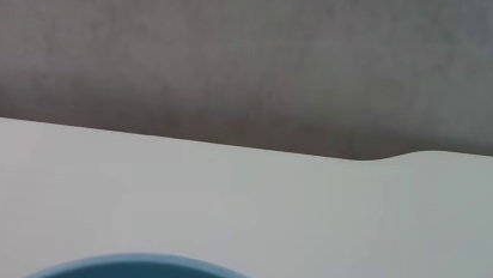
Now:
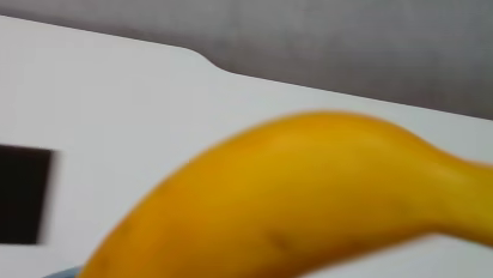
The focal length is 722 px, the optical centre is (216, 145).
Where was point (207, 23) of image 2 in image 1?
out of view
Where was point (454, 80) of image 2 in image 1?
[185, 107]
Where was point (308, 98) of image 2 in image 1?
[52, 134]
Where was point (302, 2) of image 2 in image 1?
[39, 43]
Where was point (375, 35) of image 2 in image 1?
[110, 70]
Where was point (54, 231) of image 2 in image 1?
out of view
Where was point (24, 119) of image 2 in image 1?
out of view
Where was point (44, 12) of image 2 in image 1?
out of view
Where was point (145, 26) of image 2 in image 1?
out of view
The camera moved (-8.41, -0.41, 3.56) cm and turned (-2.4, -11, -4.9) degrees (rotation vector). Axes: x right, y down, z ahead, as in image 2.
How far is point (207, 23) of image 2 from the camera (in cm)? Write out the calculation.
Same point in image 1: out of view, so can't triangulate
Estimated depth: about 59.9 cm
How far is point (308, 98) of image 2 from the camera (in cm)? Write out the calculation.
Same point in image 1: (52, 134)
Lens distortion: small
With the camera's turn undone = (52, 134) rotated by (2.4, 11, 4.9) degrees = (196, 96)
Disparity in x = 196 - 308 = -112 px
Pixels from centre = 196 - 216 = -20 px
Depth = (focal length * move right - pixels from centre * move ahead) / disparity = (722 * (-8.41) - (-20) * 3.56) / (-112) = (-6072.02 - (-71.2)) / (-112) = -6000.82 / (-112) = 53.6 cm
